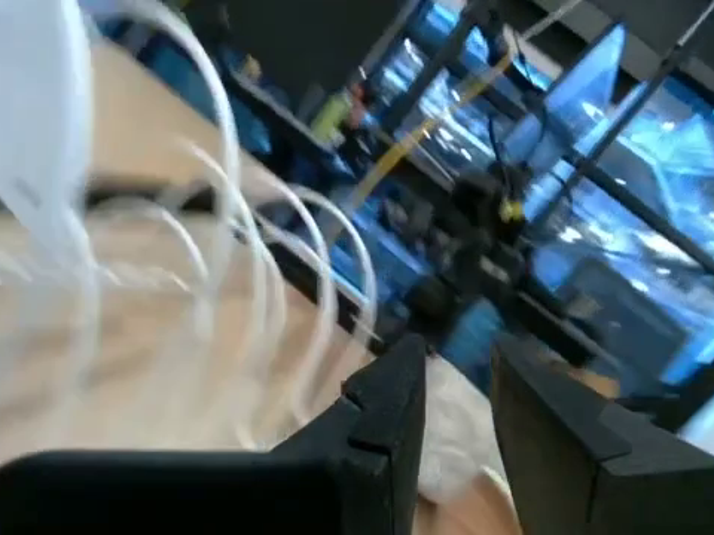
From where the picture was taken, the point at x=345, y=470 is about 4 cm away.
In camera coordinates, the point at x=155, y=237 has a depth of 63 cm.
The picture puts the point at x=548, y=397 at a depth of 7 cm.
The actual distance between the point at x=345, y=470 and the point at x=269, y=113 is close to 228 cm.
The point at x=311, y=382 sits 56 cm from the camera.
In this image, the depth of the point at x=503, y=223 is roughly 58 cm.
